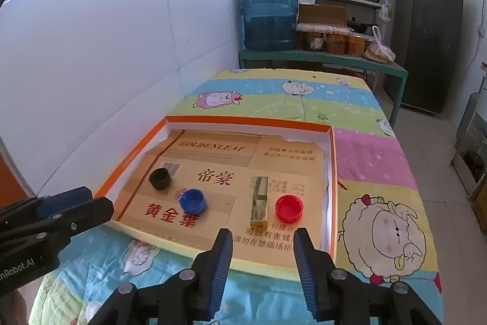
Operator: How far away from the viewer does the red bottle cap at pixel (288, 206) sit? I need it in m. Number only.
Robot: 0.238
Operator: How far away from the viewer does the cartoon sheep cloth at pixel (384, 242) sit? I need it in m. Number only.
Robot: 0.202
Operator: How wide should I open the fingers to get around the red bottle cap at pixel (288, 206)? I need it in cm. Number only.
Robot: 3.1
